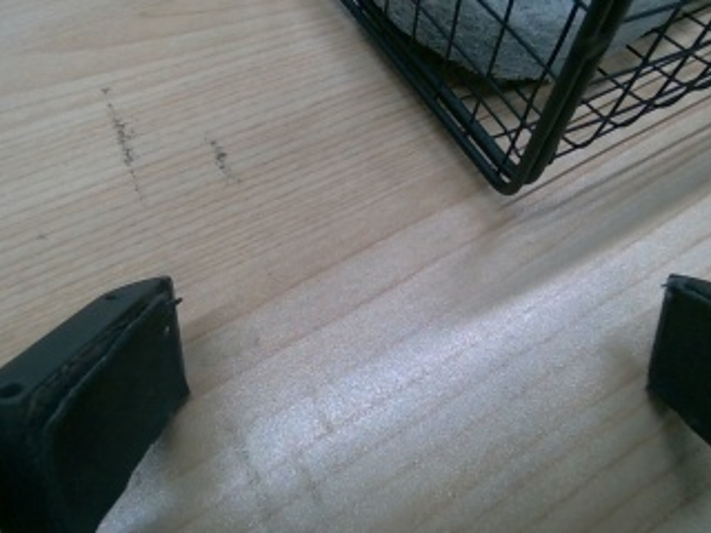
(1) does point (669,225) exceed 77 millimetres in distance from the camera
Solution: yes
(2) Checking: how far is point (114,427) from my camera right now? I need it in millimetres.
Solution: 66 millimetres
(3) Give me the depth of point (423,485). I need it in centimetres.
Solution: 9.1 centimetres
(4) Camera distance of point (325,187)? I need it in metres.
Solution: 0.122 metres
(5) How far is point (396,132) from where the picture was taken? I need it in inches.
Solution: 5.1 inches
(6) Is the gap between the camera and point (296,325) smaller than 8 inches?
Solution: yes
